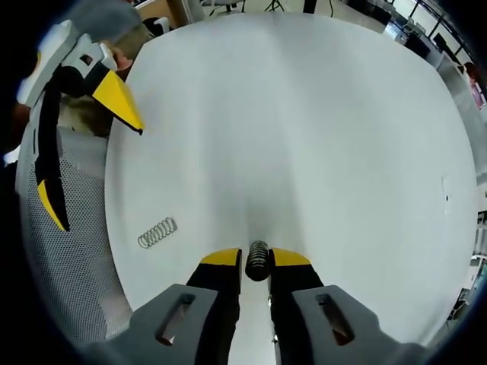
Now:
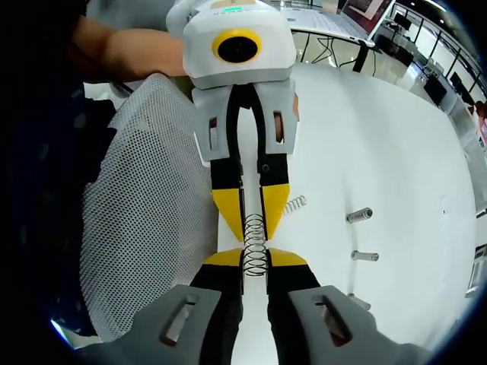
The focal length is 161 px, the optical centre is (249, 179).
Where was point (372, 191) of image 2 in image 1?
[315, 185]
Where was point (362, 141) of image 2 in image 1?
[297, 95]
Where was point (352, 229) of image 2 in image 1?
hidden
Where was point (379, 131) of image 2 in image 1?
[333, 78]
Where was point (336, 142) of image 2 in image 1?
[242, 108]
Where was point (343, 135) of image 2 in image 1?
[257, 94]
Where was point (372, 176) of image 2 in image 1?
[316, 156]
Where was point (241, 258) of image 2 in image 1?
on the gripper
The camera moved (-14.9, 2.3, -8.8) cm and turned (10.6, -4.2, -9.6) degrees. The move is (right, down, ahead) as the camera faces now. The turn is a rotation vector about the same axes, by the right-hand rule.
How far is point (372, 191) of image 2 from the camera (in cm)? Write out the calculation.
Same point in image 1: (315, 185)
Lens distortion: too large to triangulate
Depth: about 22.7 cm
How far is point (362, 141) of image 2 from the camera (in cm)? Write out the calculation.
Same point in image 1: (297, 95)
Lens distortion: too large to triangulate
Depth: about 26.4 cm
